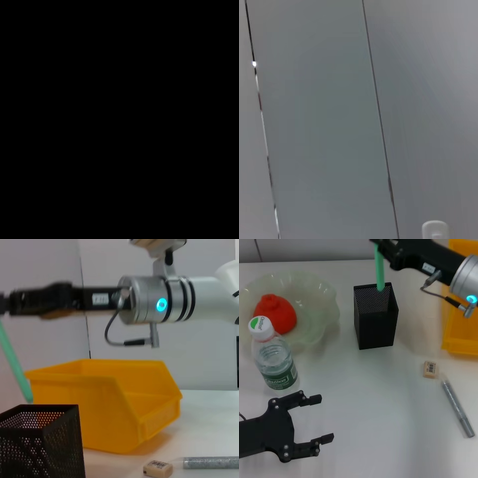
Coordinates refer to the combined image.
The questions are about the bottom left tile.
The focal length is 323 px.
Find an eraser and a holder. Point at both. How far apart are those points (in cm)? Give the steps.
Eraser: pixel (157, 469), depth ~ 40.4 cm
Holder: pixel (39, 452), depth ~ 29.3 cm
Offset in the image plane ~ 11.5 cm
Depth offset = 40.4 - 29.3 = 11.1 cm
Straight-line distance = sqrt(offset in the image plane**2 + depth offset**2) = sqrt(11.5**2 + 11.1**2) = 16.0 cm
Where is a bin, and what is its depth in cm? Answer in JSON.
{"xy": [105, 398], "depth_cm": 45.4}
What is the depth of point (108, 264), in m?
0.840
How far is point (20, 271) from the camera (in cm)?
64.0
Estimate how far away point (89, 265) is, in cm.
85.3
